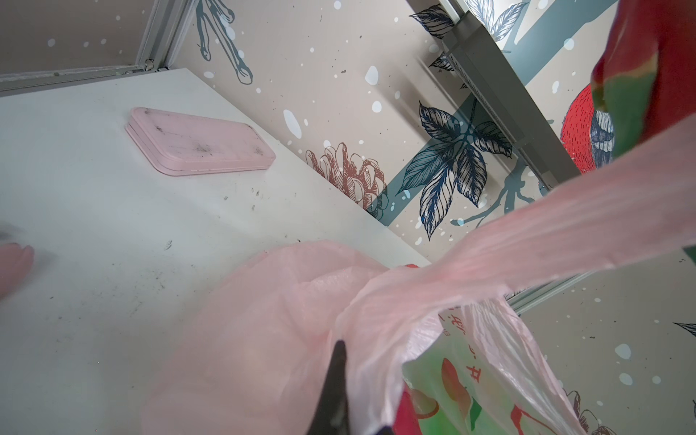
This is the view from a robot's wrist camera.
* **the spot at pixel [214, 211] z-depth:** 31 centimeters
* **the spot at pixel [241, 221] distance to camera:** 34 centimeters
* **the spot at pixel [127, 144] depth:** 29 centimeters
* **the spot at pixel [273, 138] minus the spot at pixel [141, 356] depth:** 38 centimeters
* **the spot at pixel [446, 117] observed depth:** 58 centimeters
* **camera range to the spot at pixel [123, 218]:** 23 centimeters
